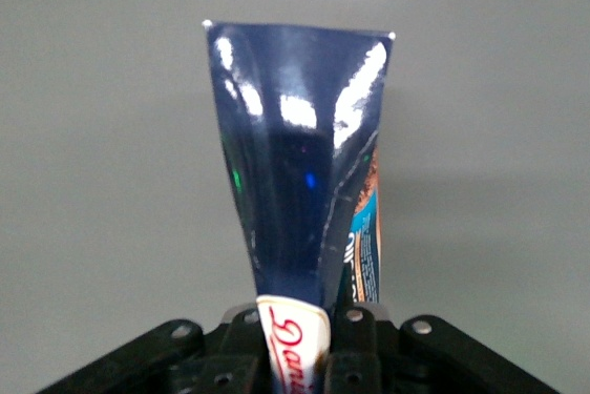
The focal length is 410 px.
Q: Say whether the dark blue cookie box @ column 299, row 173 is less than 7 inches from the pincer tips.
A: yes
